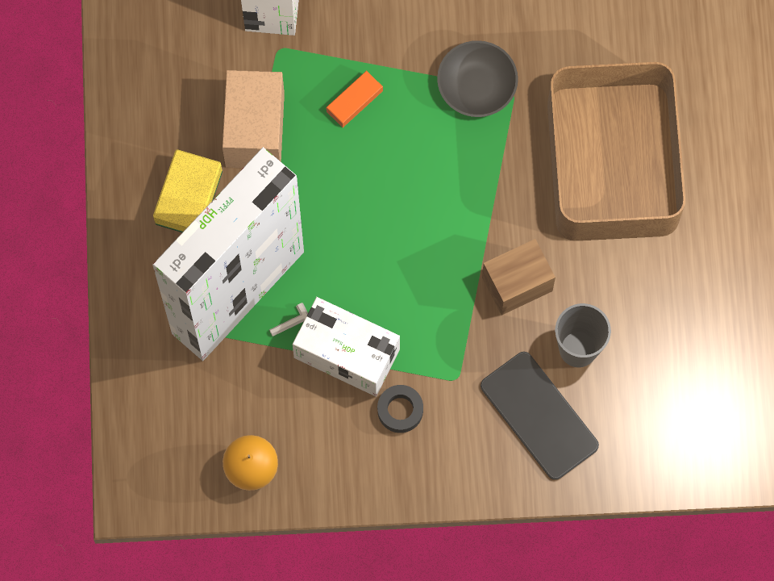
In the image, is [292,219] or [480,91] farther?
[480,91]

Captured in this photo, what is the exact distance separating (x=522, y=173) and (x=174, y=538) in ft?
2.08

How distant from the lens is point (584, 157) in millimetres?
3720

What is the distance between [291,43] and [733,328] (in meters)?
0.67

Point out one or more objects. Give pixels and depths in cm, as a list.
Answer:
- sponge [186, 190]: 367.4 cm
- box [231, 254]: 339.2 cm

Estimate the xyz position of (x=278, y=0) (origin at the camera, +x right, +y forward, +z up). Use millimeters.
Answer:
(-134, 3650, 359)

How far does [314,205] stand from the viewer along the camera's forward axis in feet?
12.16

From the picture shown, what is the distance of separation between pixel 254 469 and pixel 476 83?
582 millimetres

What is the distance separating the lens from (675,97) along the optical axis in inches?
144.11

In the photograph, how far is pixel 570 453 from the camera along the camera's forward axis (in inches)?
142.27

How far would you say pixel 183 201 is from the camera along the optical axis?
3.67 m

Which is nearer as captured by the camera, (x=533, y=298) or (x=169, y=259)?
(x=169, y=259)

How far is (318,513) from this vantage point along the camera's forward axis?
11.818 ft

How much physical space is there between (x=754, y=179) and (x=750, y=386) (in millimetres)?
268

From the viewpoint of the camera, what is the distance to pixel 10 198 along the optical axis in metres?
4.35

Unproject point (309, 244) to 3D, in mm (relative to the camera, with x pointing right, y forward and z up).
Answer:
(-98, 3692, 58)

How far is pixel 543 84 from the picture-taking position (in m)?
3.75
